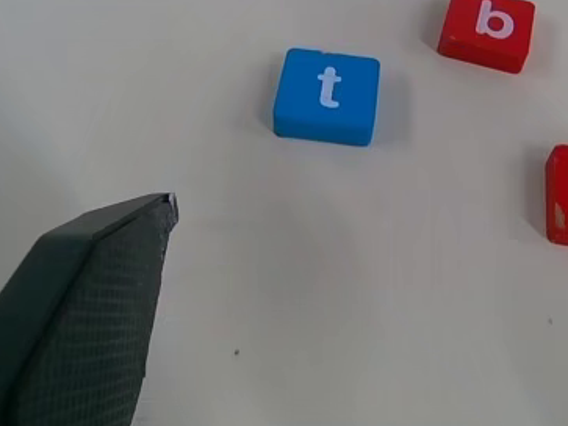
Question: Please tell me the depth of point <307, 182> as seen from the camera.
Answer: Maybe 0.188 metres.

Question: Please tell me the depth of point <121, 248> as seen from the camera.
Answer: Maybe 0.085 metres.

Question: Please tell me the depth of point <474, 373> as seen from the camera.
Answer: Maybe 0.156 metres.

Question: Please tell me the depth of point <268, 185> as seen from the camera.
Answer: Maybe 0.187 metres.

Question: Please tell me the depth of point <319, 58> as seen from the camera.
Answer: Maybe 0.201 metres.

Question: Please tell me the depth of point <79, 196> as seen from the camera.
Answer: Maybe 0.182 metres.

